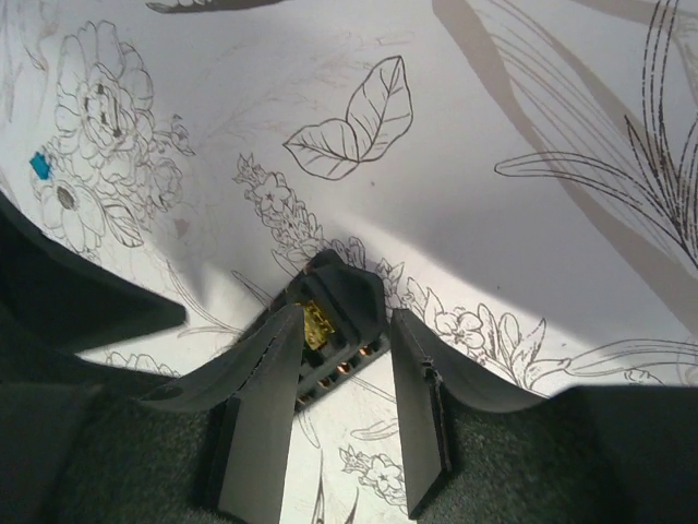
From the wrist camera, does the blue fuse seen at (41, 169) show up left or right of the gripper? left
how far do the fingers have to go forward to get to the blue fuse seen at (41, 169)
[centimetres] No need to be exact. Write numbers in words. seventeen centimetres
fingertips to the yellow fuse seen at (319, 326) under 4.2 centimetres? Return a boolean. true
